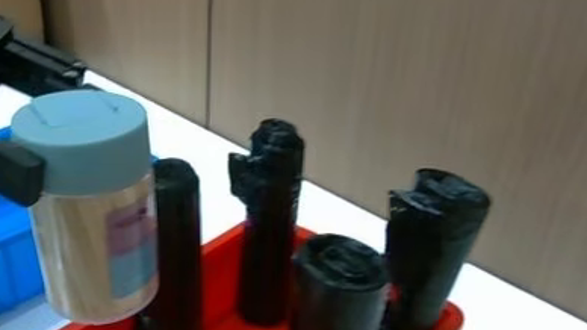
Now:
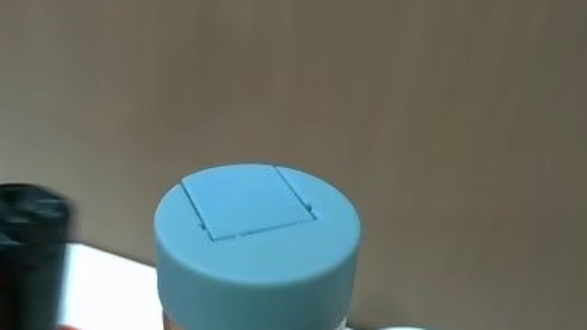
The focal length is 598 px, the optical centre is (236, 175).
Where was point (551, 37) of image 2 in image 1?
out of view
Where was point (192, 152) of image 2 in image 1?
[553, 170]
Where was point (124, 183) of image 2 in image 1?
hidden
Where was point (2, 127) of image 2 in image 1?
[365, 122]
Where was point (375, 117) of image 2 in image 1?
out of view
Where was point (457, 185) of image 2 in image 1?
out of view
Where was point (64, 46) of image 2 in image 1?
[445, 60]
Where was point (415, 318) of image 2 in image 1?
out of view
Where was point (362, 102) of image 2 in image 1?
out of view
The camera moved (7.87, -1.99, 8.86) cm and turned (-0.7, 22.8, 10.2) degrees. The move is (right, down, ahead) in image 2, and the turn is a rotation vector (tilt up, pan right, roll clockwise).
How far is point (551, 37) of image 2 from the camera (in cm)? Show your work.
Match in image 1: out of view, so can't triangulate
Estimated depth: about 32.0 cm
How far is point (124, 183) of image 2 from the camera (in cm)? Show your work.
Match in image 1: hidden, so can't triangulate
Estimated depth: about 48.5 cm
